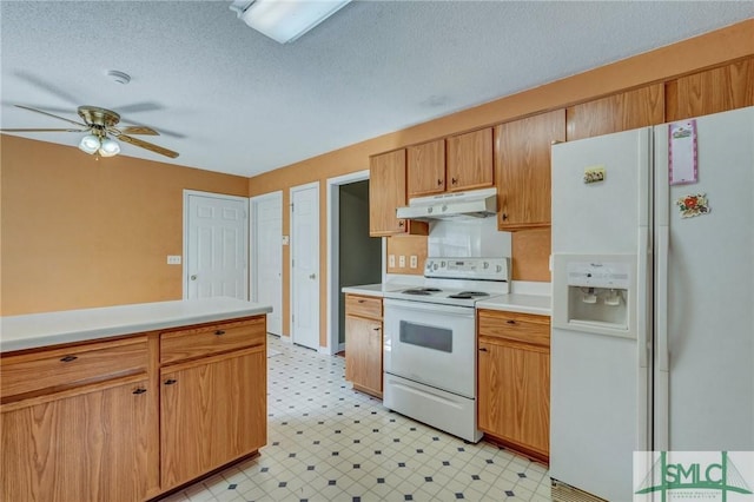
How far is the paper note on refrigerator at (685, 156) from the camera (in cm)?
137.5
